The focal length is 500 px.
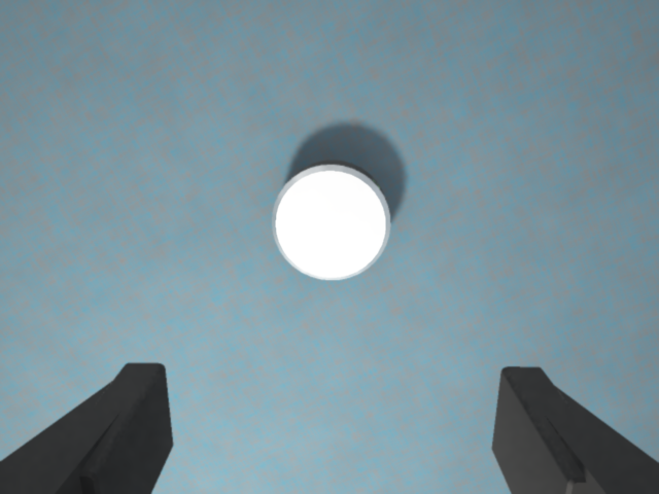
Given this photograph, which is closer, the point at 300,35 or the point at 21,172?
the point at 300,35

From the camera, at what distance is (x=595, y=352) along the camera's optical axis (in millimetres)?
409

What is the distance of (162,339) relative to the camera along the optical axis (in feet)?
1.40

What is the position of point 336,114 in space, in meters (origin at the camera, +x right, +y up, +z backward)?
(0.005, 0.097, -0.365)

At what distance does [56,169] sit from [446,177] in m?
0.30

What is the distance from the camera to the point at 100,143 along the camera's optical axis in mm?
380

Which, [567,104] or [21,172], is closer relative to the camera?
[567,104]

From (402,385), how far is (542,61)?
27.4 centimetres

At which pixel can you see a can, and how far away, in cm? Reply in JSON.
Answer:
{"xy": [332, 220], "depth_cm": 35.2}

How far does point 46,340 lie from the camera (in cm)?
43.1

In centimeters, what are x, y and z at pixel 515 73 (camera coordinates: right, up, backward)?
(13.0, 12.2, -35.0)

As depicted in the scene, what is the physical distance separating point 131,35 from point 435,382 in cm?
35.8

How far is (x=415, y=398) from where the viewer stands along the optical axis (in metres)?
0.43

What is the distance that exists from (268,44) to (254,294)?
0.628ft

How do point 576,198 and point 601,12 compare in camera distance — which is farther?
point 576,198

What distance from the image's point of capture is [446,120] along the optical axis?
0.36m

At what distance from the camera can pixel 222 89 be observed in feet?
1.19

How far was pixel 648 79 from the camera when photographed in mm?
347
